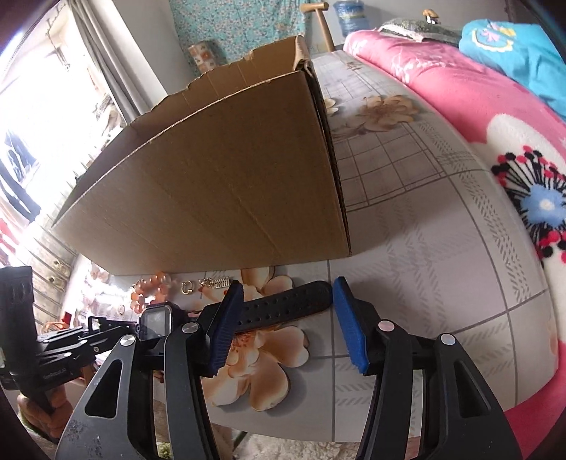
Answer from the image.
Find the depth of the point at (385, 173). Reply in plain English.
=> The depth is 15.7 cm.
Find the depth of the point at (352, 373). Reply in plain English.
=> The depth is 9.7 cm.
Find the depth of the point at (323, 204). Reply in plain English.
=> The depth is 9.8 cm.
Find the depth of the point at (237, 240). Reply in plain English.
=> The depth is 12.9 cm.
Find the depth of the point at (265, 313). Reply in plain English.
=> The depth is 12.7 cm.
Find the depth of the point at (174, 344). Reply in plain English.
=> The depth is 6.3 cm.
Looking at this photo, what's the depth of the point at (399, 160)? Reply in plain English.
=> I'd estimate 15.5 cm.
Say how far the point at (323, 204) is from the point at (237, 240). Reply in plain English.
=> It's about 5.9 cm.
